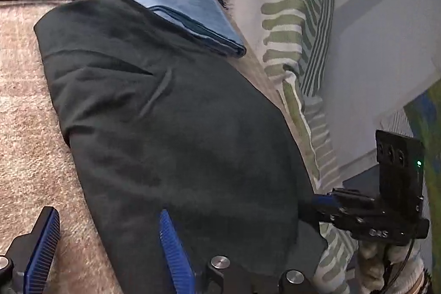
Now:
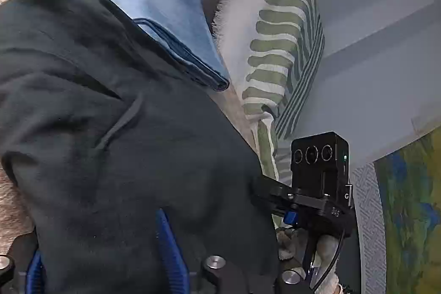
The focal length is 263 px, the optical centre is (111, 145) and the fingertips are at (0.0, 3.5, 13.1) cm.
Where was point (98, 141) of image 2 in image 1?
[141, 109]
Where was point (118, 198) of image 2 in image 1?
[162, 148]
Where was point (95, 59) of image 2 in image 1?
[127, 46]
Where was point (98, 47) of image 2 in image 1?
[127, 36]
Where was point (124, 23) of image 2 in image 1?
[143, 13]
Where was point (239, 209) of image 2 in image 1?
[266, 155]
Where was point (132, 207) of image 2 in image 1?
[175, 157]
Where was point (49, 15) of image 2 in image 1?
[84, 18]
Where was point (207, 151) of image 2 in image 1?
[235, 107]
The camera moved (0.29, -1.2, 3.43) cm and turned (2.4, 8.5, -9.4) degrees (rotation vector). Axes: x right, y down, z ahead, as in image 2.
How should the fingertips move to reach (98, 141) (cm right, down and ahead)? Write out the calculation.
Match in image 1: (141, 109)
Lens distortion: small
Without the rotation = (141, 109) rotated by (-2.4, -8.5, 9.4) degrees = (106, 122)
Disparity in y = 122 - 141 = -19 px
Pixels from centre = 122 - 145 = -23 px
Depth = (focal length * move down - pixels from centre * move ahead) / disparity = (263 * (-1.2) - (-23) * 3.43) / (-19) = (-315.6 - (-78.89)) / (-19) = -236.71 / (-19) = 12.5 cm
Right of the camera = (x - centre x) * depth / focal length = (98 - 111) * 12.5 / 263 = -0.6 cm
Down from the camera = (y - centre y) * depth / focal length = (141 - 145) * 12.5 / 263 = -0.2 cm
From the fingertips = (right, down, depth) - fingertips = (-0.6, -0.2, 12.5) - (0.0, 3.5, 13.1) = (-0.6, -3.7, -0.6) cm
Would closing now pinch that exact spot? no
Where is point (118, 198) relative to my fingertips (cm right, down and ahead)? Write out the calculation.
Match in image 1: (162, 148)
Lens distortion: small
Without the rotation = (162, 148) rotated by (-2.4, -8.5, 9.4) degrees = (121, 164)
Disparity in y = 164 - 198 = -34 px
Pixels from centre = 164 - 145 = 19 px
Depth = (focal length * move down - pixels from centre * move ahead) / disparity = (263 * (-1.2) - 19 * 3.43) / (-34) = (-315.6 - 65.17) / (-34) = -380.77 / (-34) = 11.2 cm
Right of the camera = (x - centre x) * depth / focal length = (118 - 111) * 11.2 / 263 = 0.3 cm
Down from the camera = (y - centre y) * depth / focal length = (198 - 145) * 11.2 / 263 = 2.3 cm
From the fingertips = (right, down, depth) - fingertips = (0.3, 2.3, 11.2) - (0.0, 3.5, 13.1) = (0.3, -1.2, -1.9) cm
Would closing now pinch that exact spot? maybe
